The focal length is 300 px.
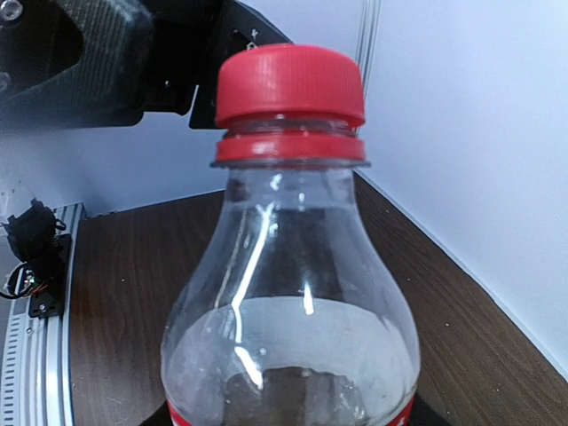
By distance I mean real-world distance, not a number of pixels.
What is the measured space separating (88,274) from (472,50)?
2.657 feet

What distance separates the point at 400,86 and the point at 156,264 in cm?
63.8

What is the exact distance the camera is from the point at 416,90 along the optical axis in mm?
587

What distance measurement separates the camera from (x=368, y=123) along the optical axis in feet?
2.48

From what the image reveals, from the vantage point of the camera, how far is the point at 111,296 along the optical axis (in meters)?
0.41

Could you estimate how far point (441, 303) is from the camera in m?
0.46

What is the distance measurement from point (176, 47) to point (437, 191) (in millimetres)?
607

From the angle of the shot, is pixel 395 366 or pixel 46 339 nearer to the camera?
pixel 395 366

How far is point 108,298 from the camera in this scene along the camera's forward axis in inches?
16.20

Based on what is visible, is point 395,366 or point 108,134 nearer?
point 395,366

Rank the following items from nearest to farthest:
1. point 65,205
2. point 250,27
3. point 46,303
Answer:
1. point 250,27
2. point 46,303
3. point 65,205

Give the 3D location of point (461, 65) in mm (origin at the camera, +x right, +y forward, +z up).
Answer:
(333, 468, 281)

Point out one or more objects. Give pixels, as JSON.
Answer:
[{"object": "red label", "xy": [404, 415]}]

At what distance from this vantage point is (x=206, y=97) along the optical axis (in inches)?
5.23

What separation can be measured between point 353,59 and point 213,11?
2.246 ft

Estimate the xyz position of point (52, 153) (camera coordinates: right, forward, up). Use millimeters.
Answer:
(-508, 504, 125)

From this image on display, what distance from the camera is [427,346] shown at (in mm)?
393

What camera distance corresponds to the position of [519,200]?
1.381ft
